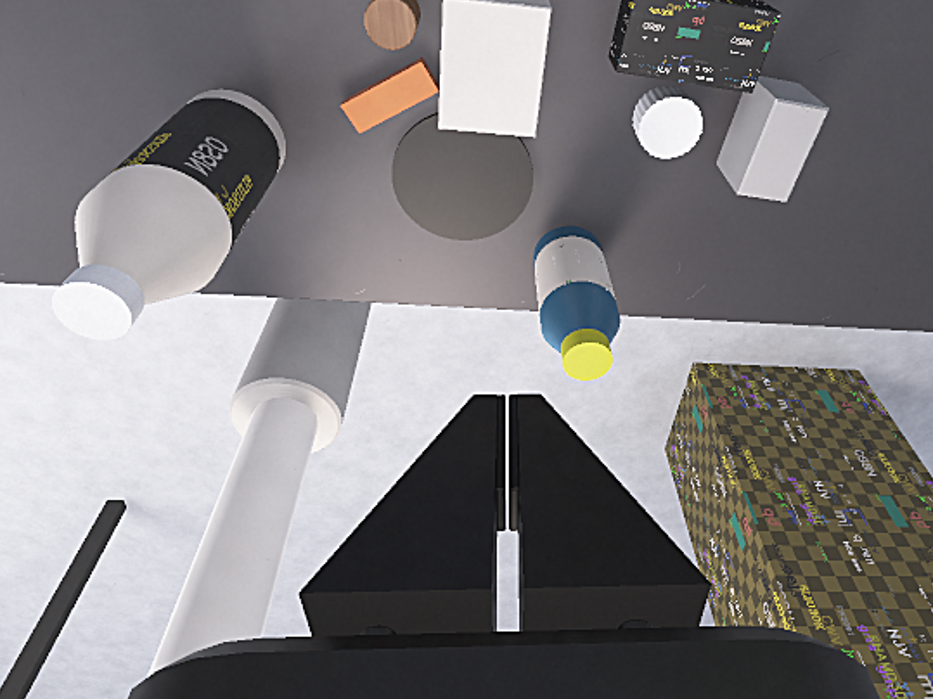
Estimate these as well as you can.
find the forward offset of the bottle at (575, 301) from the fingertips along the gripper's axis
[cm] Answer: It's 22.0cm.
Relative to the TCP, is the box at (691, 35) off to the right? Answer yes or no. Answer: Yes.
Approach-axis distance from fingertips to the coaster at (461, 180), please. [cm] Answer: Estimated 30.1cm.
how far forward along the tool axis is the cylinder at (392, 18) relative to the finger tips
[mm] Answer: Around 275mm forward.
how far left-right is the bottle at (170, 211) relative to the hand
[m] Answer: Just about 0.154m left.
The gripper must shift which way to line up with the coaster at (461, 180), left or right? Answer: Left.
